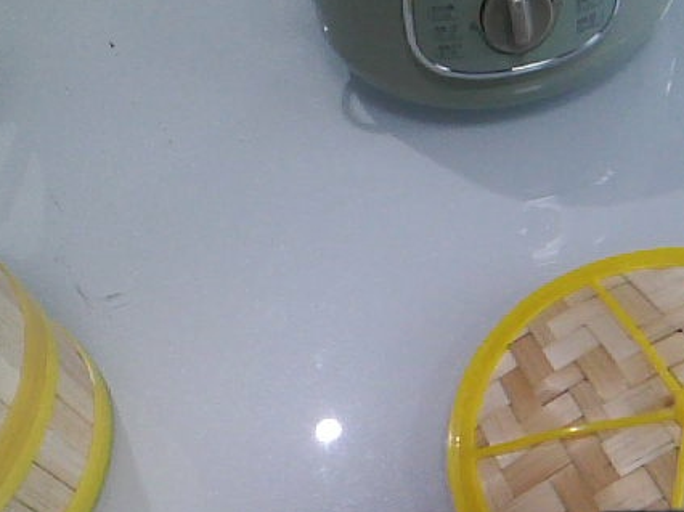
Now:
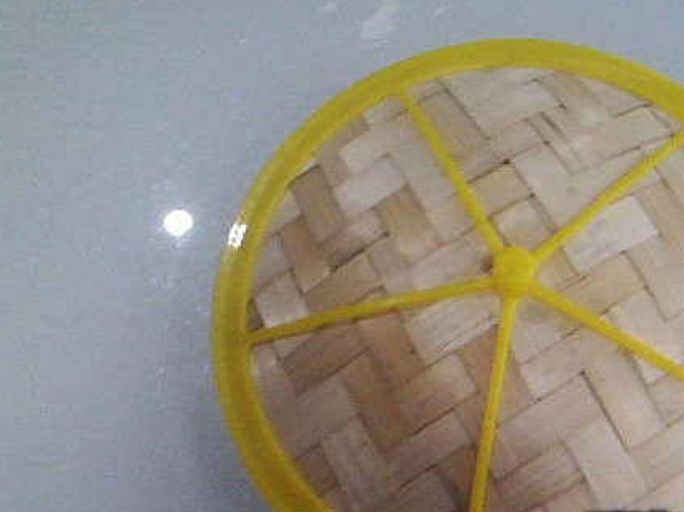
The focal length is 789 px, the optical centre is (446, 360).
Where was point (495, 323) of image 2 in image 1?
[676, 445]
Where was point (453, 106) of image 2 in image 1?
[636, 292]
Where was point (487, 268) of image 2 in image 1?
[668, 405]
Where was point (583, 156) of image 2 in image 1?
out of view
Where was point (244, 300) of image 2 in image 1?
[473, 426]
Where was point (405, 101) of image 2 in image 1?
[597, 289]
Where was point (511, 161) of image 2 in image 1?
[683, 330]
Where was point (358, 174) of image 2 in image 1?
[562, 338]
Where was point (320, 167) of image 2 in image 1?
[532, 334]
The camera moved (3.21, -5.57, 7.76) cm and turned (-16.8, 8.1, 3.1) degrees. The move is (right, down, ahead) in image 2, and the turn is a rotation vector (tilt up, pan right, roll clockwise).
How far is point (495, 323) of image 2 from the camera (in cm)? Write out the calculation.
Match in image 1: (676, 445)
Lens distortion: small
Corrected for the turn = (676, 445) rotated by (16.8, -8.1, -3.1) degrees = (559, 203)
Parallax in y = 203 - 323 = -120 px
Pixels from centre = 203 - 360 = -157 px
Depth = (focal length · move down - pixels from centre · move ahead) / parallax = (789 · (-5.57) - (-157) · 7.76) / (-120) = (-4394.73 - (-1218.32)) / (-120) = -3176.41 / (-120) = 26.5 cm
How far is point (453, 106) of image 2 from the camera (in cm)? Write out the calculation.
Match in image 1: (636, 292)
Lens distortion: small
Corrected for the turn = (636, 292) rotated by (16.8, -8.1, -3.1) degrees = (519, 42)
Parallax in x = 519 - 453 = 66 px
Pixels from centre = 519 - 446 = 73 px
Depth = (focal length · move right - pixels from centre · move ahead) / parallax = (789 · 3.21 - 73 · 7.76) / 66 = (2532.69 - 566.48) / 66 = 1966.21 / 66 = 29.8 cm
